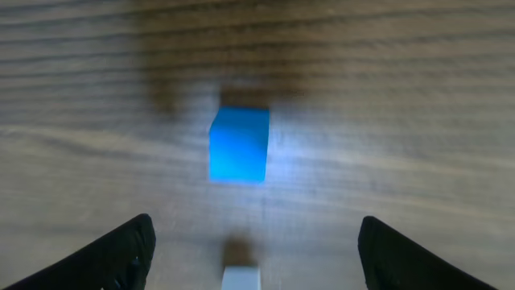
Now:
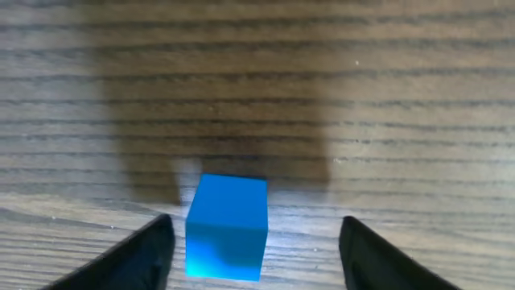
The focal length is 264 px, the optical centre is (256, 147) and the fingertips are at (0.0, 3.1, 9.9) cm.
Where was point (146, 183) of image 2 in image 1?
[176, 116]
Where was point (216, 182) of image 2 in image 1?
[230, 110]
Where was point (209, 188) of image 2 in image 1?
[226, 113]
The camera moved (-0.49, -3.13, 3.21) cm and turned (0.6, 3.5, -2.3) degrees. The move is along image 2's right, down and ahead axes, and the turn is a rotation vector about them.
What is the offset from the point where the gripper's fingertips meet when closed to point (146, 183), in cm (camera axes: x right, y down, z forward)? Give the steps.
Match in image 1: (176, 116)
Lens distortion: small
Without the rotation = (176, 116) rotated by (-0.6, -3.5, 2.3) degrees = (159, 115)
Parallax in y = 115 - 183 = -68 px
Pixels from centre = 115 - 147 = -32 px
Depth = (focal length * move down - pixels from centre * move ahead) / parallax = (264 * (-3.13) - (-32) * 3.21) / (-68) = (-826.32 - (-102.72)) / (-68) = -723.6 / (-68) = 10.6 cm
Right of the camera = (x - centre x) * depth / focal length = (146 - 256) * 10.6 / 264 = -4.4 cm
Down from the camera = (y - centre y) * depth / focal length = (183 - 147) * 10.6 / 264 = 1.4 cm
Offset = (right, down, depth) - fingertips = (-4.4, 1.4, 10.6) - (0.0, 3.1, 9.9) = (-4.4, -1.7, 0.7) cm
Would closing now pinch that exact spot? maybe
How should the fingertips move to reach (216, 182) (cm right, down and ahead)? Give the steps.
Match in image 1: (230, 110)
Lens distortion: small
Without the rotation = (230, 110) rotated by (-0.6, -3.5, 2.3) degrees = (215, 111)
Parallax in y = 111 - 182 = -71 px
Pixels from centre = 111 - 147 = -36 px
Depth = (focal length * move down - pixels from centre * move ahead) / parallax = (264 * (-3.13) - (-36) * 3.21) / (-71) = (-826.32 - (-115.56)) / (-71) = -710.76 / (-71) = 10.0 cm
Right of the camera = (x - centre x) * depth / focal length = (216 - 256) * 10.0 / 264 = -1.5 cm
Down from the camera = (y - centre y) * depth / focal length = (182 - 147) * 10.0 / 264 = 1.3 cm
Offset = (right, down, depth) - fingertips = (-1.5, 1.3, 10.0) - (0.0, 3.1, 9.9) = (-1.5, -1.8, 0.1) cm
Would closing now pinch that exact spot? maybe
